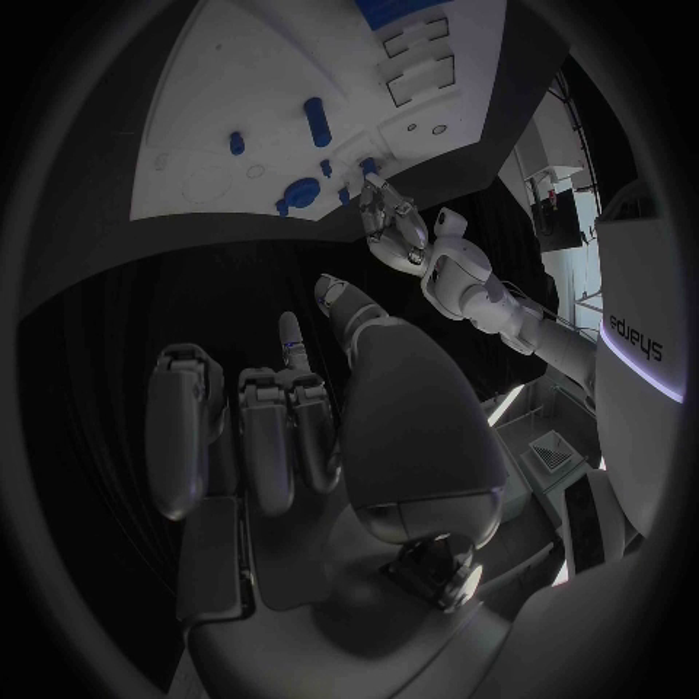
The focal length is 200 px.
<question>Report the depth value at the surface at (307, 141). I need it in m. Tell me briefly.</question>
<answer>The distance from the camera to the surface at (307, 141) is 0.174 m.</answer>
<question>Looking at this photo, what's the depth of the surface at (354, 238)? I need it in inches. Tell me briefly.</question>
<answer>Seen from the camera, the surface at (354, 238) lies at a depth of 32.9 in.</answer>
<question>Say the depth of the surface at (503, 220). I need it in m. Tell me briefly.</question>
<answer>Looking through the camera, the surface at (503, 220) is about 1.046 m away.</answer>
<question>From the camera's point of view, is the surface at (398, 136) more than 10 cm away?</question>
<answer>Yes.</answer>
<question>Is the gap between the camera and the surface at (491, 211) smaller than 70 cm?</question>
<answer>No.</answer>
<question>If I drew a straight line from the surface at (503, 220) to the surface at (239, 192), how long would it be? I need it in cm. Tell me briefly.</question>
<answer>Between the surface at (503, 220) and the surface at (239, 192), the distance is 166.8 cm.</answer>
